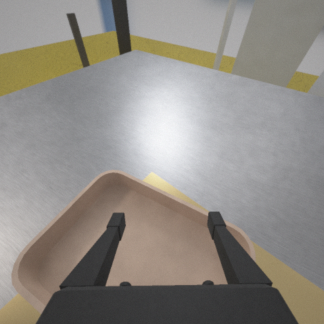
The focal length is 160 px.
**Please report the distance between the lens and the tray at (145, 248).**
~9.2 in

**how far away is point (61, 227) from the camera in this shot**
~9.2 in

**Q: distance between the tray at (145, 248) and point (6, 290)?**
~6.9 in

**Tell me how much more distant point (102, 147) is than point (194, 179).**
~2.2 in

